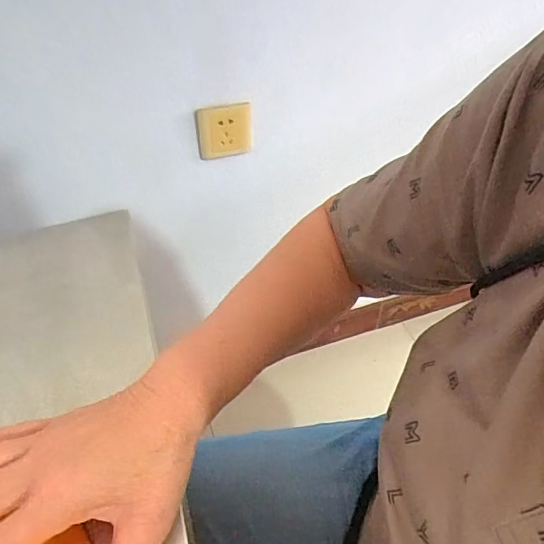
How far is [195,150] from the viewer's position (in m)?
0.729

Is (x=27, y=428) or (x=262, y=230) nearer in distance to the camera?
(x=27, y=428)

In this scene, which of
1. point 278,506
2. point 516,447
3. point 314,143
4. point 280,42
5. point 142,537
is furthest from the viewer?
point 314,143

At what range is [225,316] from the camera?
12.77 inches

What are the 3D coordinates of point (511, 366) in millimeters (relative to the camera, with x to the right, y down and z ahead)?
(110, 44, 213)

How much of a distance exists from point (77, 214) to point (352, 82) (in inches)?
20.62

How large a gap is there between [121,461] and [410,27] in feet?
2.036

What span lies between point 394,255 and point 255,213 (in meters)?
0.631

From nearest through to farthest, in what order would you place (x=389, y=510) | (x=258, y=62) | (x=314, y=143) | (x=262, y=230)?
(x=389, y=510) < (x=258, y=62) < (x=314, y=143) < (x=262, y=230)

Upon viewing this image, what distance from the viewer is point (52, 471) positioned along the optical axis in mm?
251

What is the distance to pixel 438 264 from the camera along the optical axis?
291mm

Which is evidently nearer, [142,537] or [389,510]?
[142,537]

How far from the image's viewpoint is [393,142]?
2.870 ft

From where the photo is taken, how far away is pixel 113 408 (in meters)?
0.281

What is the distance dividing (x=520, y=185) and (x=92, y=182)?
70.3cm

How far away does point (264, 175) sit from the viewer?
2.731ft

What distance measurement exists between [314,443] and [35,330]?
0.908 feet

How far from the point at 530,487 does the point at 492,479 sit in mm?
16

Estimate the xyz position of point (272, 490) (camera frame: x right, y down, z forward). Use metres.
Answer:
(0.000, 0.200, 0.421)

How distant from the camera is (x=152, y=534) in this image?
247mm

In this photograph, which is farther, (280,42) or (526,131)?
(280,42)

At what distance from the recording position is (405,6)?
1.854 feet

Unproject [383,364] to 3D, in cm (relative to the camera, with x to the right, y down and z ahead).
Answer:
(21.2, 17.6, 87.6)
